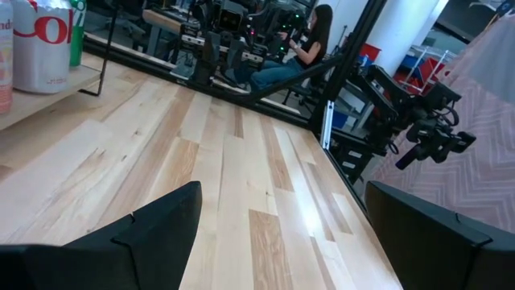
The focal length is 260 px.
How far are you from the wooden board at (29, 103)? Measure from the fingertips.
1. 35.2 centimeters
2. 16.2 centimeters
3. 7.5 centimeters
Answer: 1
Is the silver can at (43, 16) rightward of where the gripper currently is?
1. No
2. Yes
Answer: 1
To point directly at the silver can at (43, 16), which way does the arm need to shift in the wrist camera view, upward or downward?
1. up
2. down
Answer: 1
What's the depth of the silver can at (43, 16) in this frame?
1. 136.2 centimeters
2. 62.4 centimeters
3. 28.6 centimeters
4. 13.1 centimeters
Answer: 3
